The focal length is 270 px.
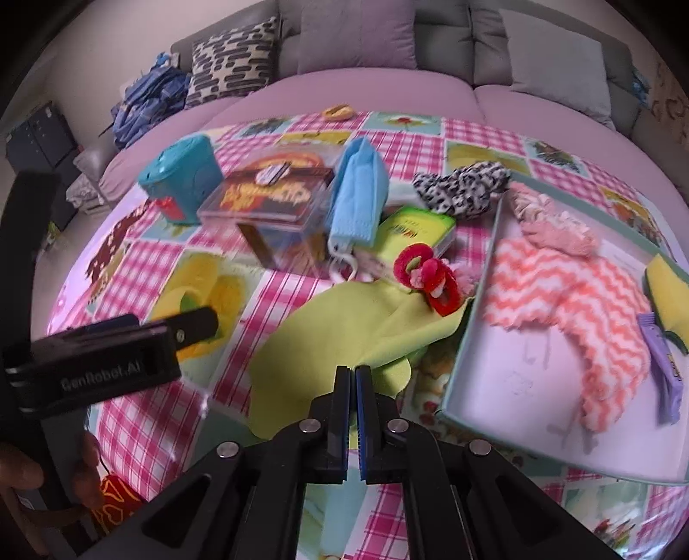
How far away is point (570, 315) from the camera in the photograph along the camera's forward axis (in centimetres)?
12.9

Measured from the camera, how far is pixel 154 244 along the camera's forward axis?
0.849 ft

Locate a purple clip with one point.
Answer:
(663, 366)

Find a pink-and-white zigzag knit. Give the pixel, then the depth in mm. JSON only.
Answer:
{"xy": [572, 310], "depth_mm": 128}

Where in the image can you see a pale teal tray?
(469, 345)

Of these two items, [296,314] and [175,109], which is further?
[175,109]

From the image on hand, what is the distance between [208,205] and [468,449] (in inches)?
8.64

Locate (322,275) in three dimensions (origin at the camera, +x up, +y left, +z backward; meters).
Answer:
(0.022, 0.020, -0.196)

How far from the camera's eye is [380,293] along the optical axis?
164 millimetres

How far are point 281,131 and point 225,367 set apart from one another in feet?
1.25

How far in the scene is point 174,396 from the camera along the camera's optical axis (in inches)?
6.27

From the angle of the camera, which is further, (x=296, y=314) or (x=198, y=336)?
(x=296, y=314)

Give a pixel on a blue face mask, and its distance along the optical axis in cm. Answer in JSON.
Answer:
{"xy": [358, 194], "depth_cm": 15.8}

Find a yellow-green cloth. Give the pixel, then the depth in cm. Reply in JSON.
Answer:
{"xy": [340, 331], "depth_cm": 14.9}

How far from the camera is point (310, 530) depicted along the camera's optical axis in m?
0.11

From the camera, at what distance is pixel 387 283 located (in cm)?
16.9

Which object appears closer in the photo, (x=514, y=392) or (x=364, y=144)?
(x=514, y=392)

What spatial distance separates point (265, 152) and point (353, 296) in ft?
0.52

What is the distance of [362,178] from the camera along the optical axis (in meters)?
0.16

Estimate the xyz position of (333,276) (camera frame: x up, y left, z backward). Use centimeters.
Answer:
(1.9, 1.1, -18.3)

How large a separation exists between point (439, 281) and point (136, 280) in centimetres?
31.4

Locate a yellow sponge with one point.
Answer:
[671,289]

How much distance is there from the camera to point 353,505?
115 millimetres
